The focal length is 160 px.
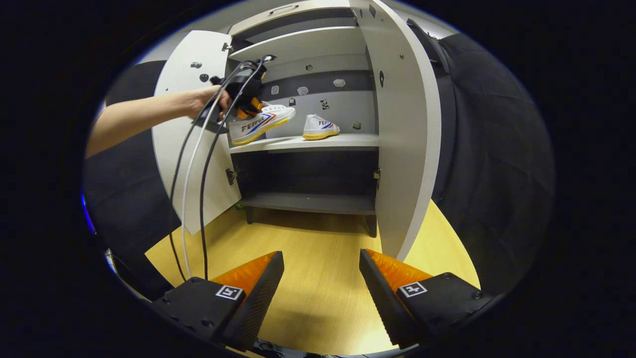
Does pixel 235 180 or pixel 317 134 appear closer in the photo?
pixel 317 134

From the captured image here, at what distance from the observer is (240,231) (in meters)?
0.528

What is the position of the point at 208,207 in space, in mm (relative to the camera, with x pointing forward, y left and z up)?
(380, 322, -79)

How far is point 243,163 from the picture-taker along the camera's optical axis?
1.802 feet

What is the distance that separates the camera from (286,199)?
20.14 inches

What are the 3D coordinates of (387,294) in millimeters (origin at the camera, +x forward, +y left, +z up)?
(65, -40, -74)

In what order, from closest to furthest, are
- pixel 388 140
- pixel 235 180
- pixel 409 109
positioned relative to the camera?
pixel 409 109 < pixel 388 140 < pixel 235 180

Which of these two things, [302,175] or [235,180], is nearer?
[235,180]

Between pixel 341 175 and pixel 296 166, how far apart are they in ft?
0.715

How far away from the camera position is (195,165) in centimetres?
33.1

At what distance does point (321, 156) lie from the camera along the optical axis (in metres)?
0.701

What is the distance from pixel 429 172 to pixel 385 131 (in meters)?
0.191

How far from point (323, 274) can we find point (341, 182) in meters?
0.387

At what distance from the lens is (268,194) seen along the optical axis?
0.557 m

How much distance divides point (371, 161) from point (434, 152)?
565mm

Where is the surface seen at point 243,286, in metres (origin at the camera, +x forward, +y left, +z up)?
(0.075, 0.050, -0.077)

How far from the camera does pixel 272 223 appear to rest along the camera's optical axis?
0.575m

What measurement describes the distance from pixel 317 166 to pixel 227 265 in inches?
23.16

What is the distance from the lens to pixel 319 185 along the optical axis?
1.955 ft

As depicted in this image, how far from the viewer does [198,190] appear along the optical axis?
0.342m

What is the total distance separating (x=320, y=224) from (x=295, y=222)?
9.5 cm

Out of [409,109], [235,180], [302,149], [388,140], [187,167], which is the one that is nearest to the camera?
[409,109]

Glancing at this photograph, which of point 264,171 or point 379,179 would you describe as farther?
point 264,171
